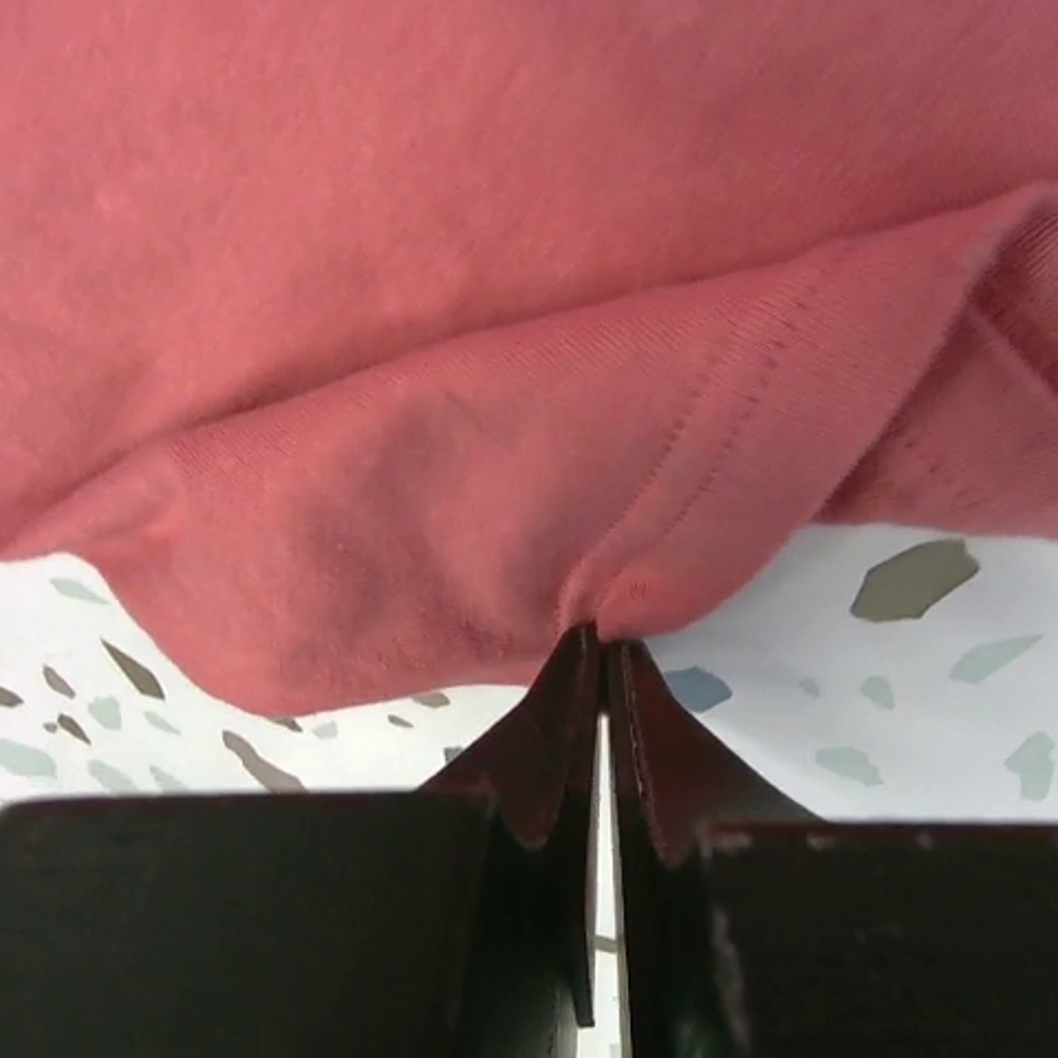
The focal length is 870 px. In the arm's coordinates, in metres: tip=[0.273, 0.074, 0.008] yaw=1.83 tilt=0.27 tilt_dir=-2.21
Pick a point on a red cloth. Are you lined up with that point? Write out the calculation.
Red cloth: pixel (415, 336)
Spot straight below the gripper: (607, 636)
Offset right in the picture ≈ -0.026 m
Offset up in the picture ≈ 0.054 m
Picture right, in the arm's axes = (cos(yaw), sin(yaw)) = (cos(1.83), sin(1.83)) = (-0.256, 0.967)
Picture up, in the arm's axes = (-sin(yaw), cos(yaw)) = (-0.967, -0.256)
Move = offset right × picture right + offset up × picture up = -0.026 × (-0.256, 0.967) + 0.054 × (-0.967, -0.256) = (-0.046, -0.039) m
New position = tip + move = (0.273, 0.074) + (-0.046, -0.039) = (0.227, 0.035) m
Length of the move = √((-0.046)² + (-0.039)²) = 0.060 m
Lined up (within 0.02 m)? 0.060 ≥ 0.02, so no
